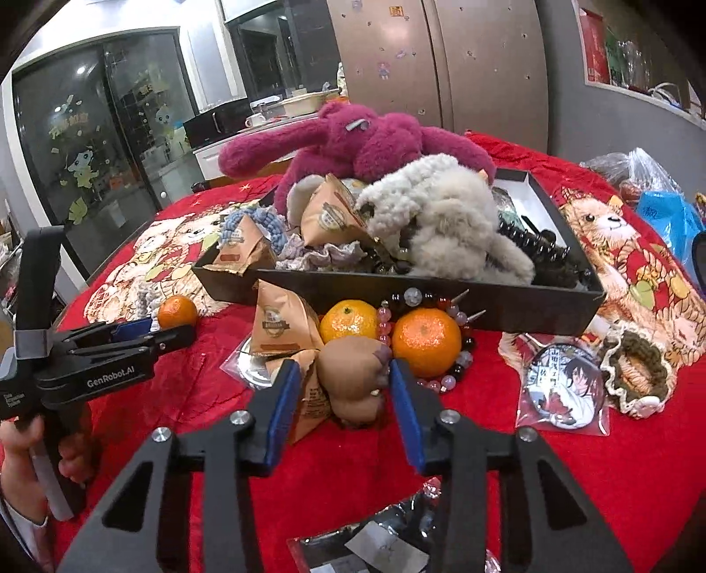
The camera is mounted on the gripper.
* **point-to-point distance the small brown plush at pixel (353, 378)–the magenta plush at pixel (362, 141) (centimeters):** 17.8
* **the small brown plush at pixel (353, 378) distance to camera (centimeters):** 11.5
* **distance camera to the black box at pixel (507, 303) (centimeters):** 13.5
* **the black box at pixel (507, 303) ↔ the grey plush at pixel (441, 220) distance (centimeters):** 6.1
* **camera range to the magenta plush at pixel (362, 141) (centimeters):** 19.2
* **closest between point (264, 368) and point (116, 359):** point (116, 359)
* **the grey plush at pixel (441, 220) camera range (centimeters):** 13.7
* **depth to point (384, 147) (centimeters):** 18.9
